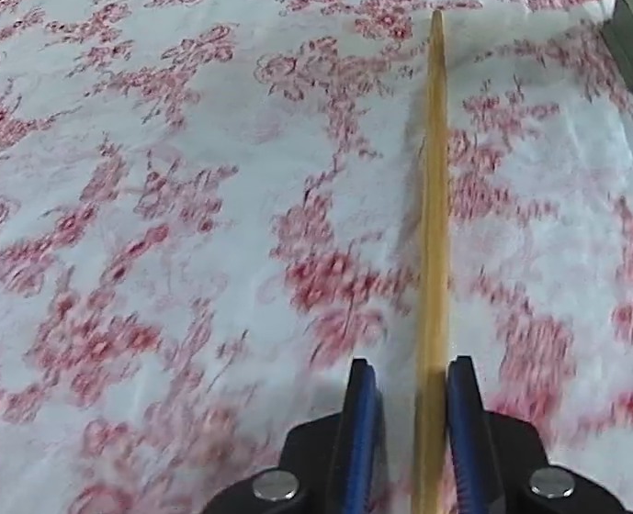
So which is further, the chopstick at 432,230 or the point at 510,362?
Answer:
The chopstick at 432,230, I'd say.
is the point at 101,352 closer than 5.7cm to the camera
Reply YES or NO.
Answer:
NO
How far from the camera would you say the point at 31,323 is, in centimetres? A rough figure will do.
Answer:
I'd estimate 15cm.
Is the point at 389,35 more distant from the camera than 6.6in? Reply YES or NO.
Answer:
YES
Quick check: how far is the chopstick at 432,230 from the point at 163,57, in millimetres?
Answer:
Best guess: 146mm.
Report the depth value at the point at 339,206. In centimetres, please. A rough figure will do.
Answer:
Its depth is about 16cm.
